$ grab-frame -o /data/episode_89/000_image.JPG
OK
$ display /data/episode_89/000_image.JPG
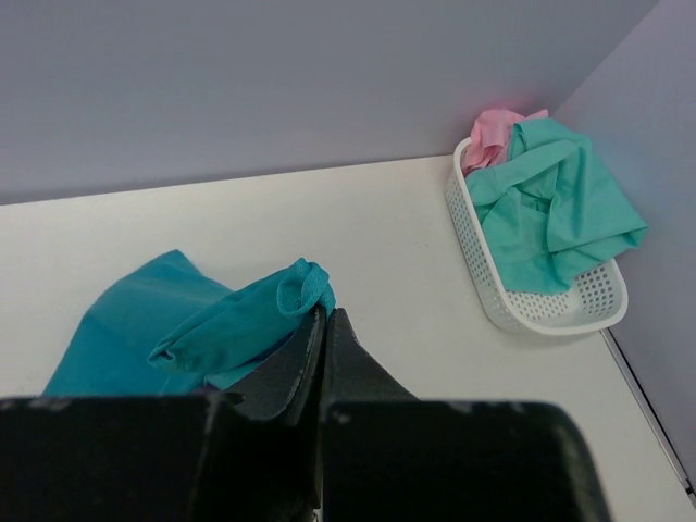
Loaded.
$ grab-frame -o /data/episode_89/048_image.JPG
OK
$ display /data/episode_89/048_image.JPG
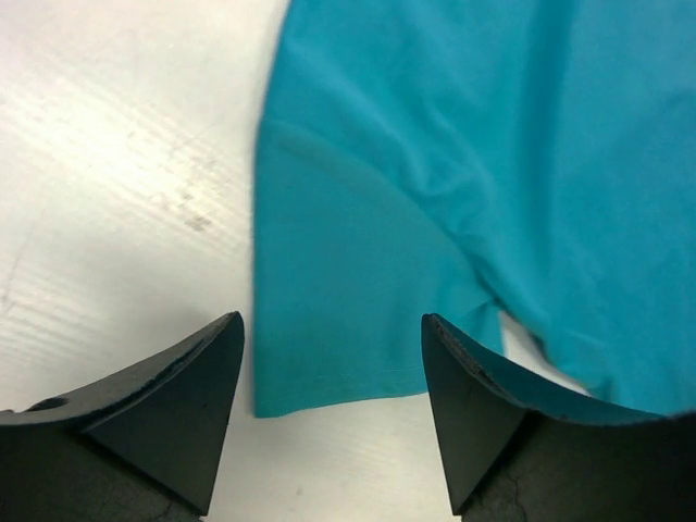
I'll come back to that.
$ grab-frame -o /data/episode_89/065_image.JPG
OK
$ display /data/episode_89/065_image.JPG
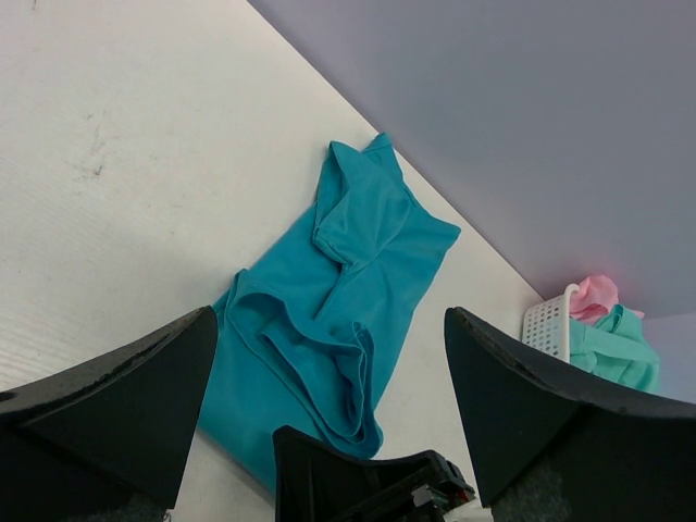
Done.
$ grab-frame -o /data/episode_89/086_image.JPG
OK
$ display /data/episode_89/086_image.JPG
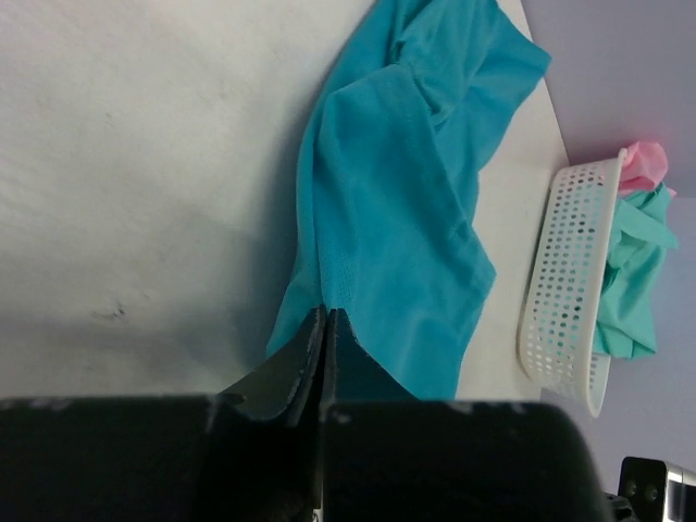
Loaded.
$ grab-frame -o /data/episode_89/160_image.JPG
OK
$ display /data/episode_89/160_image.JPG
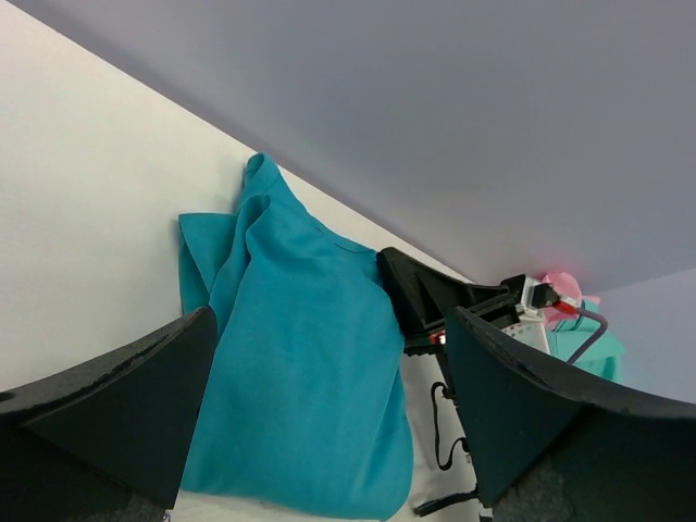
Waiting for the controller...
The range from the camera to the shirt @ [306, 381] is 246 mm.
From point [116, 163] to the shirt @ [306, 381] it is 169 mm.
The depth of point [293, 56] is 280 mm.
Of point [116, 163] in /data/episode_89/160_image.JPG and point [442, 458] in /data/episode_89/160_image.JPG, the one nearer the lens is point [116, 163] in /data/episode_89/160_image.JPG.
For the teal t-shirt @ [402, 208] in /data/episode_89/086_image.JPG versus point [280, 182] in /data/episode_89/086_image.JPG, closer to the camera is point [280, 182] in /data/episode_89/086_image.JPG.
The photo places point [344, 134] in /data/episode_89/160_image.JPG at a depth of 352 mm.
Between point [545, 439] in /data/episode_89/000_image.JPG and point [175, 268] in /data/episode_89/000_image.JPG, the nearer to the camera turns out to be point [545, 439] in /data/episode_89/000_image.JPG.
